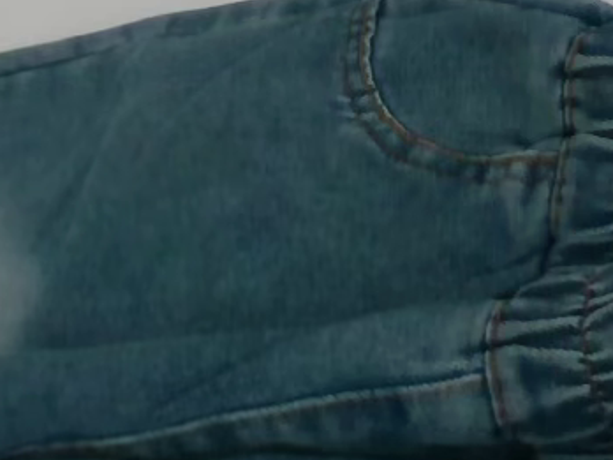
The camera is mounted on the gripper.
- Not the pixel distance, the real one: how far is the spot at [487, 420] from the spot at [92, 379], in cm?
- 11.8 cm.
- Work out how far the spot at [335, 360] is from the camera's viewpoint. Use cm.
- 27.4 cm.
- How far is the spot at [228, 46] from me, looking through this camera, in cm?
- 38.8 cm.
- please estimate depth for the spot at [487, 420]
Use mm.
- 256 mm.
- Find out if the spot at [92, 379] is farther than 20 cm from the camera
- Yes.
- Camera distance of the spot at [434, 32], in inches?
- 13.2 in.
